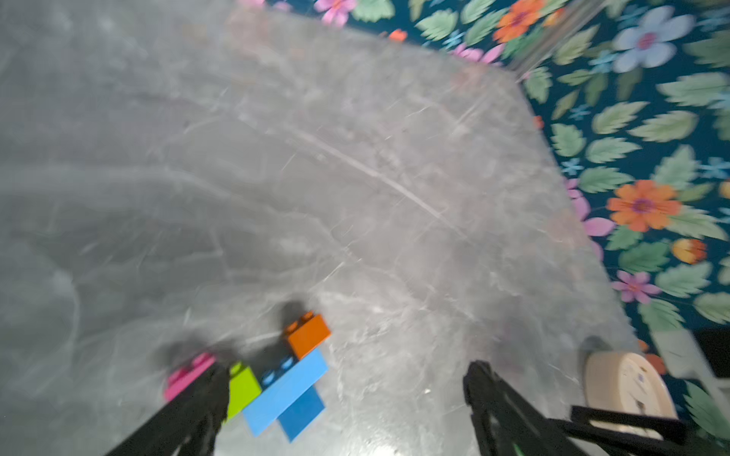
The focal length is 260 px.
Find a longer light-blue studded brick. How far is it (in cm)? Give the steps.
Location: (262, 412)
Edges: (275, 380), (294, 401)
Size in the image = sqrt((294 - 275)**2 + (401 - 380)**2) = 28 px
Actual size ~ 2.0 cm
Depth = focal length * actual size / size in the image = 260 * 2.0 / 28 = 18.6 cm
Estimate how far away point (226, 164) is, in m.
0.26
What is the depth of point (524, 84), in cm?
62.3
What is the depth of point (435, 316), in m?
0.30
